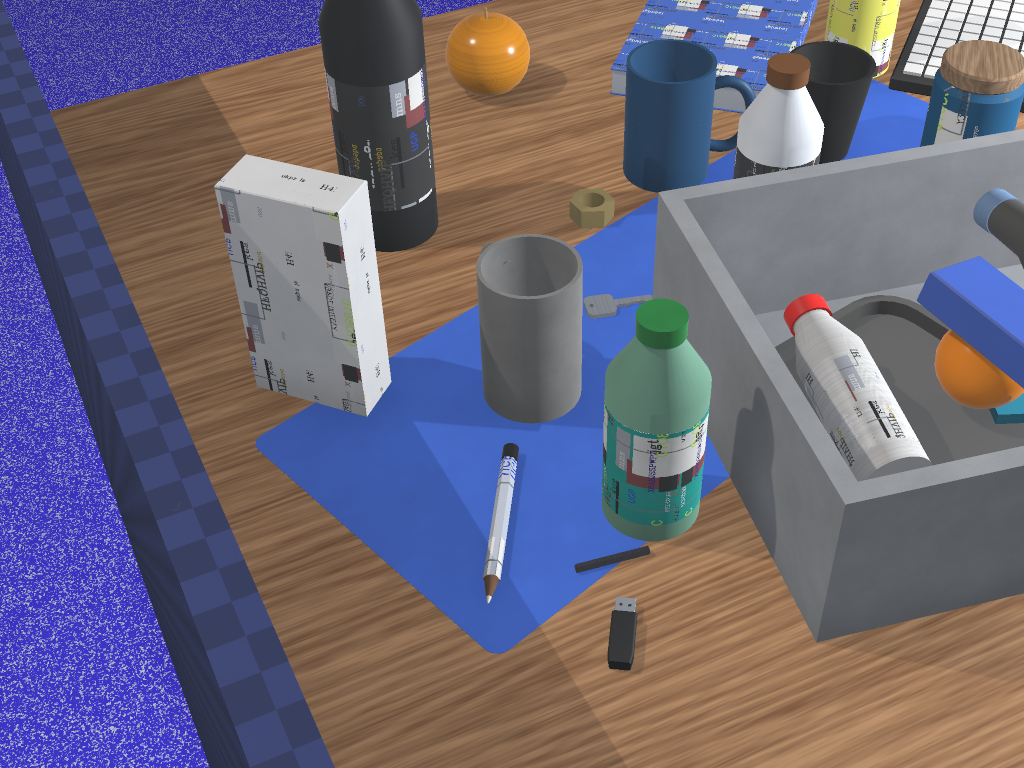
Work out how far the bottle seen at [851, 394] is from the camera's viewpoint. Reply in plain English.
Roughly 83.4 cm.
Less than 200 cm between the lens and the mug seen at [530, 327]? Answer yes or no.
Yes.
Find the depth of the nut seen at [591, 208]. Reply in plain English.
The depth is 108.1 cm.
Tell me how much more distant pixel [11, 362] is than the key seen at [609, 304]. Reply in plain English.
My estimate is 96.7 cm.
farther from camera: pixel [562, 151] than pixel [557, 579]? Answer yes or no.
Yes.
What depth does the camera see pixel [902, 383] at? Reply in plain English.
93.4 cm or so.
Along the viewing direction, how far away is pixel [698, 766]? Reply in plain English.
72.4 cm or so.
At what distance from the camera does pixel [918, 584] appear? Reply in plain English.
Approximately 76.8 cm.
